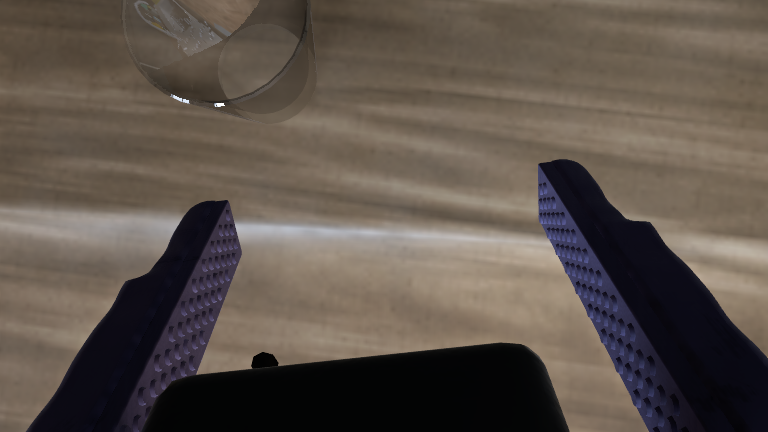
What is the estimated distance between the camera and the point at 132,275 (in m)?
0.337

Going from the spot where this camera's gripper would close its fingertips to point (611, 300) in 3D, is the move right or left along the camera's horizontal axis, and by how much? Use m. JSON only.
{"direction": "right", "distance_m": 0.040}

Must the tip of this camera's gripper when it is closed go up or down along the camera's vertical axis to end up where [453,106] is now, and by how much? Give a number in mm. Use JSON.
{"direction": "up", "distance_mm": 56}

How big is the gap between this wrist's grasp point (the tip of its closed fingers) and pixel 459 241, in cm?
16.6

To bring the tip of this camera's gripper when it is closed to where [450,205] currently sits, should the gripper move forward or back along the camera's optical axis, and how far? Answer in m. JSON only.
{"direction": "forward", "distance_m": 0.162}

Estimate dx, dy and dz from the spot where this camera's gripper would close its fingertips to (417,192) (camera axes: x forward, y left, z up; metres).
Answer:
(0.163, -0.017, 0.011)

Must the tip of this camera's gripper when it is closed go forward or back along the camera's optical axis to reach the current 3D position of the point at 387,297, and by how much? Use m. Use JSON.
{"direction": "forward", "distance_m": 0.161}

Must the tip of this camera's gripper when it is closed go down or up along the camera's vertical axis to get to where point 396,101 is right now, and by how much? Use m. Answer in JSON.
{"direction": "up", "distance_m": 0.059}

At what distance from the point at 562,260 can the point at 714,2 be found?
0.835 ft

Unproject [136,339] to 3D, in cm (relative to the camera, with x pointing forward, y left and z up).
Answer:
(11.2, 4.4, -2.2)

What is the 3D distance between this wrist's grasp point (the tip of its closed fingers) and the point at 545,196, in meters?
0.042

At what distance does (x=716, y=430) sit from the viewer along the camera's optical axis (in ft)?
0.261

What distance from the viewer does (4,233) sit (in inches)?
13.47

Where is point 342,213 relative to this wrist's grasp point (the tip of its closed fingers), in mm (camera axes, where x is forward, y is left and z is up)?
(164, 22, 0)

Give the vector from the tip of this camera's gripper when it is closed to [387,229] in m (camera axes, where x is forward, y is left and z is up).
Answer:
(0.163, -0.001, -0.009)

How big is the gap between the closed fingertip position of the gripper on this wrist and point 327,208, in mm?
168

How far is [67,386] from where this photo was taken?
103mm

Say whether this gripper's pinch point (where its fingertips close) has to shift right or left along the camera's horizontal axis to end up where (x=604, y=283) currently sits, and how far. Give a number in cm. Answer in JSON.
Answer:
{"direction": "right", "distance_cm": 4.0}

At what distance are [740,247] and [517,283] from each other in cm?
11.4

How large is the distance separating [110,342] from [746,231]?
1.031 feet
